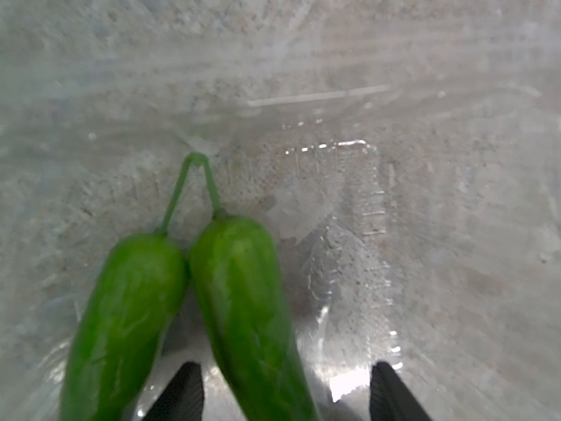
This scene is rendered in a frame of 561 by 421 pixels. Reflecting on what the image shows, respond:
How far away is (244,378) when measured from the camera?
9.0cm

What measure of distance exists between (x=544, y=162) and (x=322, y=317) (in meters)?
0.091

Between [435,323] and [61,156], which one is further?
[435,323]

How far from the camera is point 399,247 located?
11.6 centimetres

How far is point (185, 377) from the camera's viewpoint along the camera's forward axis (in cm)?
8.9

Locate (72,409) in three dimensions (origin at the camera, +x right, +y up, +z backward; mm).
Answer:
(-47, -42, -86)

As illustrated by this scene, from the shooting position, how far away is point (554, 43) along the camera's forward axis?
111mm

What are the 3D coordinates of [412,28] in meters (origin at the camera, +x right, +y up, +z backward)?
(0.040, 0.052, -0.103)

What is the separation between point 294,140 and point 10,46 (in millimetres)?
77

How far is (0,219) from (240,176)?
64 millimetres

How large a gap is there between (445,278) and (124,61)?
0.117m

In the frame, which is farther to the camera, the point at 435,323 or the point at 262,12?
the point at 435,323

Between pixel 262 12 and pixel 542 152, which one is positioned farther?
pixel 542 152

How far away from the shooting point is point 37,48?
0.089 meters

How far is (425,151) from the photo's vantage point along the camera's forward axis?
0.111m

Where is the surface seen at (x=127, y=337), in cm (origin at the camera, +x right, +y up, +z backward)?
(-3.5, -2.6, -8.5)

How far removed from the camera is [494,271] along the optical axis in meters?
0.124

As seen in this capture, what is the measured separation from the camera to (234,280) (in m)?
0.085

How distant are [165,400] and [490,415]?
0.119m

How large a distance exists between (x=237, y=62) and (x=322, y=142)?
0.033 m

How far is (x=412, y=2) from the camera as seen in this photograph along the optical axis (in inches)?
3.98
